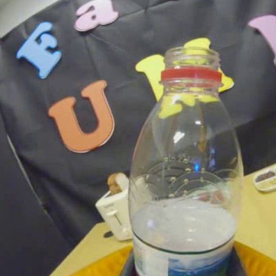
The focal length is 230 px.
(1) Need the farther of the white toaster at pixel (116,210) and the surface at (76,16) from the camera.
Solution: the surface at (76,16)
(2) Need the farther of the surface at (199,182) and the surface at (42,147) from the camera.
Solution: the surface at (42,147)
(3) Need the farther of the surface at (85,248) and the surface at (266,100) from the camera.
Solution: the surface at (266,100)
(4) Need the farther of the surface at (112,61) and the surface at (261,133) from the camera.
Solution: the surface at (112,61)
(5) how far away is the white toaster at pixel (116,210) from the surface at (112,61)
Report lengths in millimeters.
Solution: approximately 746 mm
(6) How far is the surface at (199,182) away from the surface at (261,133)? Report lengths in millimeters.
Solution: approximately 875 mm
